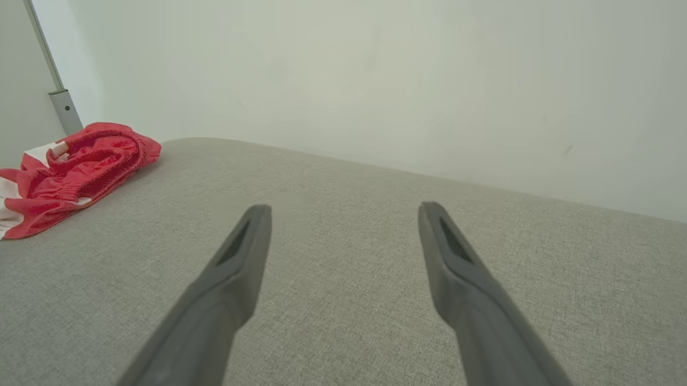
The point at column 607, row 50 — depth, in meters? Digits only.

0.390

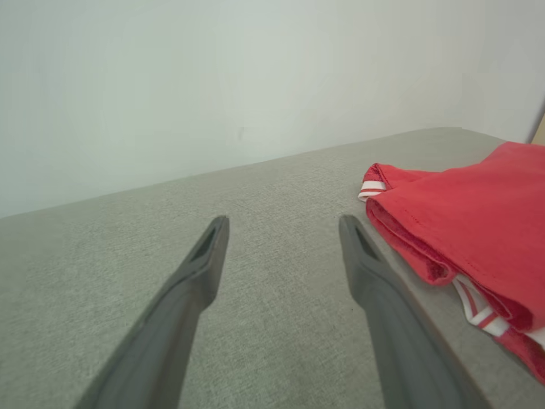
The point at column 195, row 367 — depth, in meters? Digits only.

0.142

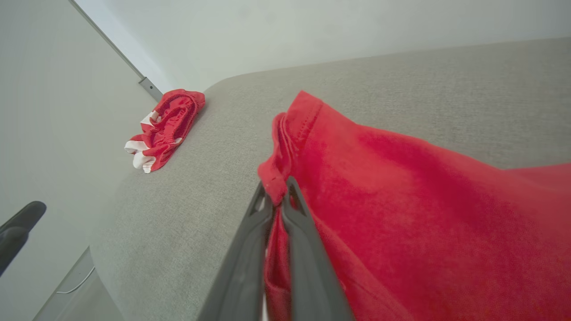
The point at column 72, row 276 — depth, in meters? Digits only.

0.835

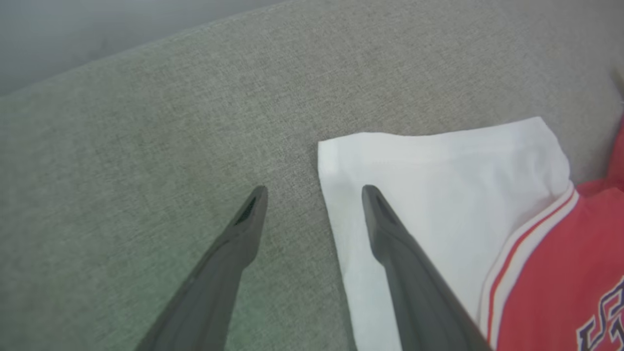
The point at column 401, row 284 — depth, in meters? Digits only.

0.068

